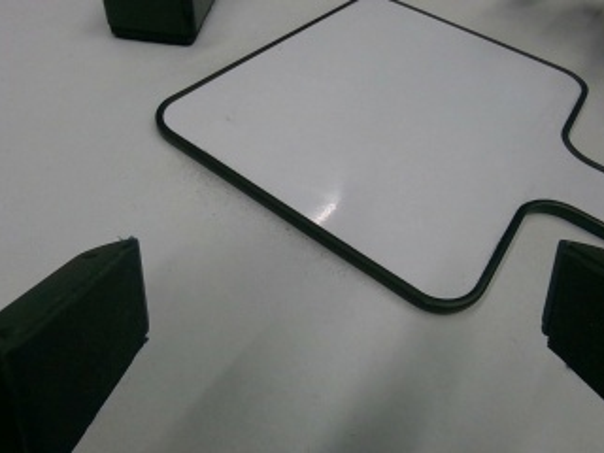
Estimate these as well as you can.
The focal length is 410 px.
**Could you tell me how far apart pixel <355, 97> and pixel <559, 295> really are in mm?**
about 157 mm

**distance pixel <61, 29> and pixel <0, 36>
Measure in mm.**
about 30 mm

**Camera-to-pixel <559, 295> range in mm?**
about 80 mm

